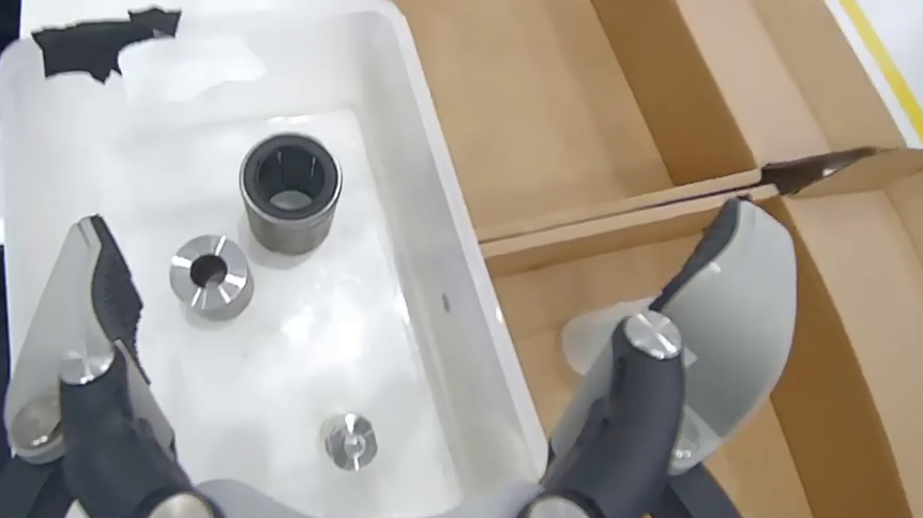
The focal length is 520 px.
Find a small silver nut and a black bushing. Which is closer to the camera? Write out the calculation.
Small silver nut: at (353, 438), depth ≈ 24.1 cm
Black bushing: at (290, 189), depth ≈ 29.9 cm
Depths: 24.1 < 29.9
Closer to the camera: small silver nut
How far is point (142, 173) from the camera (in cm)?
31.8
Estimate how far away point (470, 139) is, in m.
0.363
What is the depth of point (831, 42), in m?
0.449
